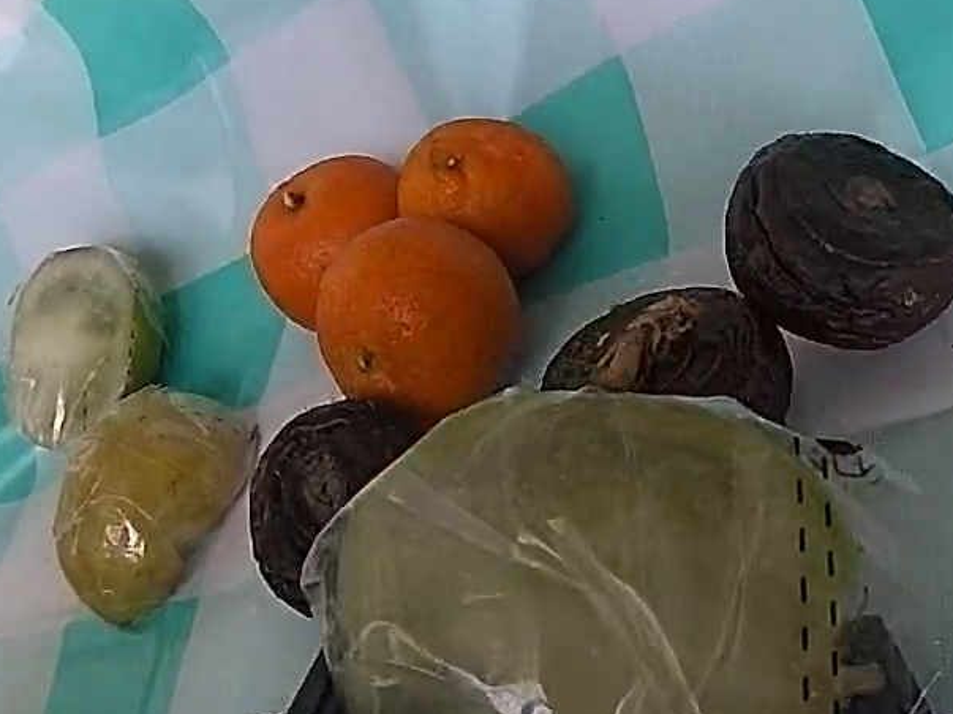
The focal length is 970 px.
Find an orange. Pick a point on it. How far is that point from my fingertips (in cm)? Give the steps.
Where the fingertips would meet: at (613, 672), depth ≈ 12.9 cm
Orange: at (418, 308), depth ≈ 17.7 cm
Ahead = object depth - fingertip depth = 17.7 - 12.9 = 4.8 cm
Right of the fingertips ≈ -3.6 cm
Down from the fingertips ≈ -5.4 cm
Total distance = √(ahead² + right² + down²) = √(4.8² + (-3.6)² + (-5.4)²) = 8.1 cm
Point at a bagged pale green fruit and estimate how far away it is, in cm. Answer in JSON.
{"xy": [583, 615], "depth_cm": 9.4}
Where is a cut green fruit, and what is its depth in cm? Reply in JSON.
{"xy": [84, 316], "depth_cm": 25.7}
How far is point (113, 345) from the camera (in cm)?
25.5
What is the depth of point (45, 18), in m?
0.264
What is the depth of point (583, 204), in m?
0.217
